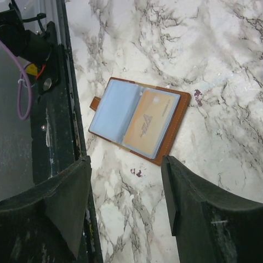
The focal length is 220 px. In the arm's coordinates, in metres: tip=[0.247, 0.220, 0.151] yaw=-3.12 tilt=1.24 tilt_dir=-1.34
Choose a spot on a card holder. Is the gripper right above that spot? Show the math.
Card holder: pixel (174, 129)
Going straight down, the gripper lands at: (192, 178)
Error right in the picture ~ -0.017 m
Error up in the picture ~ 0.064 m
Picture right, in the arm's axes = (cos(yaw), sin(yaw)) = (cos(-3.12), sin(-3.12)) = (-1.000, -0.022)
Picture up, in the arm's axes = (-sin(yaw), cos(yaw)) = (0.022, -1.000)
Move = error right * picture right + error up * picture up = -0.017 * (-1.000, -0.022) + 0.064 * (0.022, -1.000) = (0.018, -0.064) m
New position = tip + move = (0.247, 0.220) + (0.018, -0.064) = (0.265, 0.156) m
Distance to move = sqrt(0.018**2 + (-0.064)**2) = 0.066 m
Lined up (within 0.02 m)? 0.066 >= 0.02, so no
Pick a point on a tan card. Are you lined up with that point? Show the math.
Tan card: pixel (151, 121)
Going straight down, the gripper lands at: (192, 178)
Error right in the picture ~ -0.049 m
Error up in the picture ~ 0.080 m
Picture right, in the arm's axes = (cos(yaw), sin(yaw)) = (cos(-3.12), sin(-3.12)) = (-1.000, -0.022)
Picture up, in the arm's axes = (-sin(yaw), cos(yaw)) = (0.022, -1.000)
Move = error right * picture right + error up * picture up = -0.049 * (-1.000, -0.022) + 0.080 * (0.022, -1.000) = (0.051, -0.079) m
New position = tip + move = (0.247, 0.220) + (0.051, -0.079) = (0.298, 0.141) m
Distance to move = sqrt(0.051**2 + (-0.079)**2) = 0.094 m
Lined up (within 0.02 m)? 0.094 >= 0.02, so no
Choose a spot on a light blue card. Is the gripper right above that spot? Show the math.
Light blue card: pixel (115, 112)
Going straight down, the gripper lands at: (192, 178)
Error right in the picture ~ -0.111 m
Error up in the picture ~ 0.108 m
Picture right, in the arm's axes = (cos(yaw), sin(yaw)) = (cos(-3.12), sin(-3.12)) = (-1.000, -0.022)
Picture up, in the arm's axes = (-sin(yaw), cos(yaw)) = (0.022, -1.000)
Move = error right * picture right + error up * picture up = -0.111 * (-1.000, -0.022) + 0.108 * (0.022, -1.000) = (0.113, -0.106) m
New position = tip + move = (0.247, 0.220) + (0.113, -0.106) = (0.360, 0.114) m
Distance to move = sqrt(0.113**2 + (-0.106)**2) = 0.155 m
Lined up (within 0.02 m)? 0.155 >= 0.02, so no
